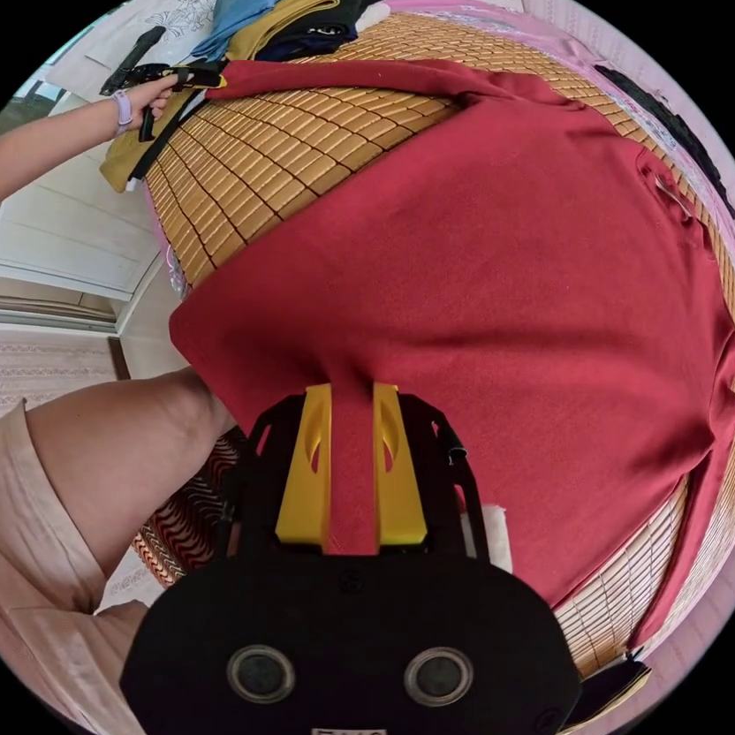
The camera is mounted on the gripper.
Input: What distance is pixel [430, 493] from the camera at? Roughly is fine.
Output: 7 cm
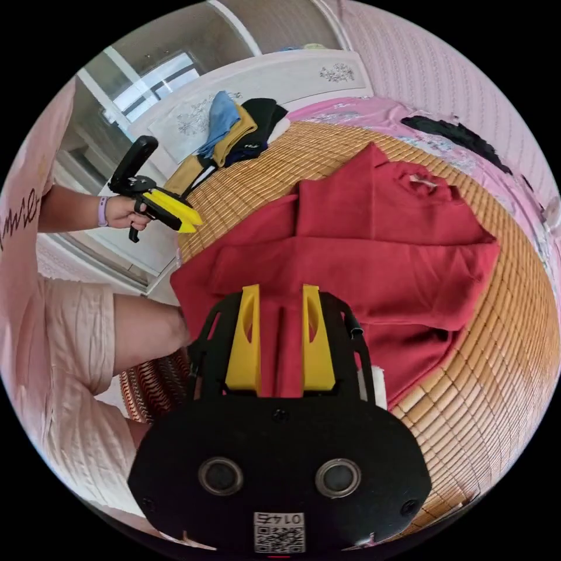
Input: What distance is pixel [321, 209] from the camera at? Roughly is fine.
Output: 32 cm
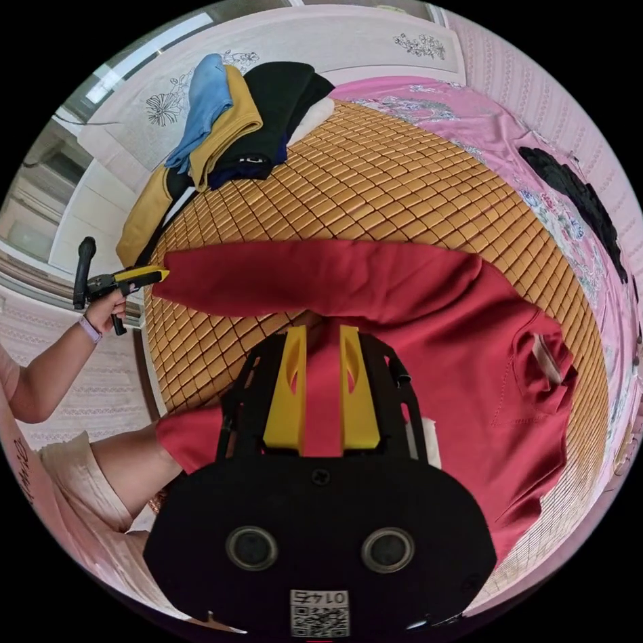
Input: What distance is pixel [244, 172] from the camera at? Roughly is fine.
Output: 35 cm
